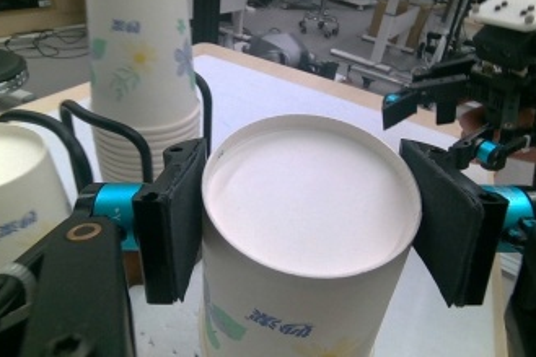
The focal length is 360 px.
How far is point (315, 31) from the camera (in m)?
3.385
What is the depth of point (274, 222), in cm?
8.1
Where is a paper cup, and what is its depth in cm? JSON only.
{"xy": [311, 204], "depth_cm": 8.6}
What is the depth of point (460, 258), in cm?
7.5
